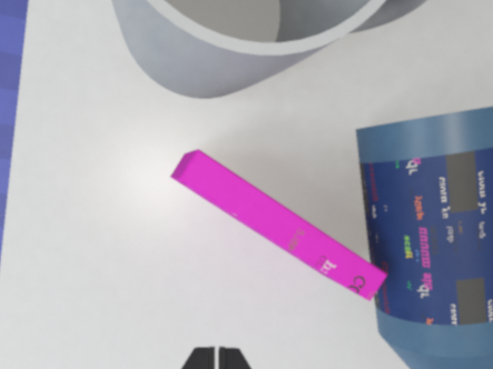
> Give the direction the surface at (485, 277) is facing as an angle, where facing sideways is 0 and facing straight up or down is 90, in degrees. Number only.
83
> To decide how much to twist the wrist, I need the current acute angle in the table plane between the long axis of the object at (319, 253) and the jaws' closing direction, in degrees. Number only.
32
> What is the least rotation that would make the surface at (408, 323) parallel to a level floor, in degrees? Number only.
63
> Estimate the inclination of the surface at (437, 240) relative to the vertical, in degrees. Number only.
53
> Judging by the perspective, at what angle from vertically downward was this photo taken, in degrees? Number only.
14
